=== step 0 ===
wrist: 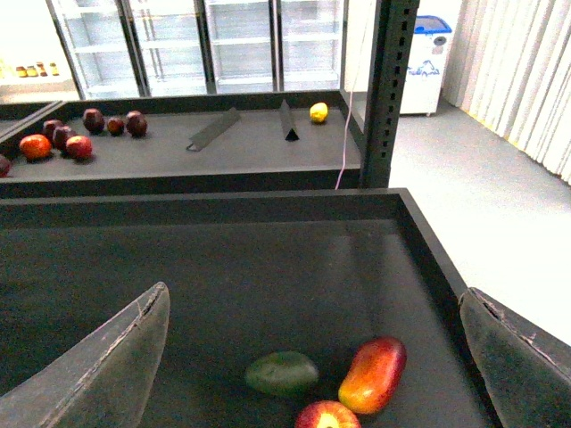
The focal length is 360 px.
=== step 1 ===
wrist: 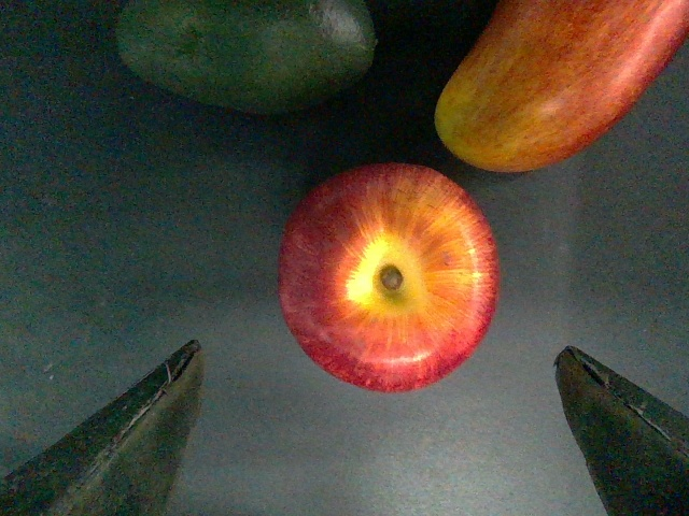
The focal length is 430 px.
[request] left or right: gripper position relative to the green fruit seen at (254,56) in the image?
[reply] Right.
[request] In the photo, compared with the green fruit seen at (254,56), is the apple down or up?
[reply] Down.
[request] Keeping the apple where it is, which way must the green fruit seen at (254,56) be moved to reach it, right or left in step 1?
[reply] Right.
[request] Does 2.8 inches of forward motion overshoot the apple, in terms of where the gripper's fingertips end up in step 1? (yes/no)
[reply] Yes.
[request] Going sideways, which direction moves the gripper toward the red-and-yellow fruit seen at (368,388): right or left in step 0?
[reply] Right.
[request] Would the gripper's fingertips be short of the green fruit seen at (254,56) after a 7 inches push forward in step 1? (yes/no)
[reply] No.
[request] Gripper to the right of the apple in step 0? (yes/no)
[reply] No.
